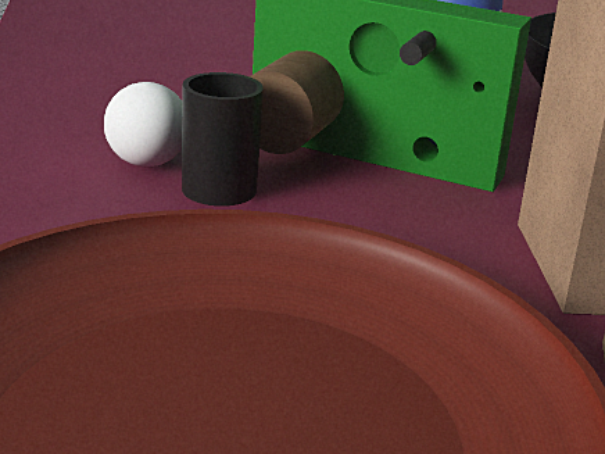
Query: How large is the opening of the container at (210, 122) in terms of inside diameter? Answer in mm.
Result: 33
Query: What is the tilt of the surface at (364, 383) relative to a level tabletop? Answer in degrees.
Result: 0
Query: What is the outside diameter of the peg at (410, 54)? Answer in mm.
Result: 11
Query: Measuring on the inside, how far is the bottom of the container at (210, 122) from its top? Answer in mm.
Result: 50
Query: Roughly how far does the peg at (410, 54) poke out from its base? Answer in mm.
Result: 25
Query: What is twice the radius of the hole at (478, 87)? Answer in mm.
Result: 6
